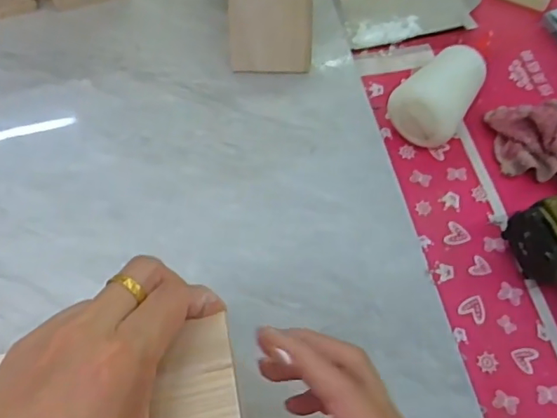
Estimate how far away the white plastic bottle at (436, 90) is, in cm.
50.9
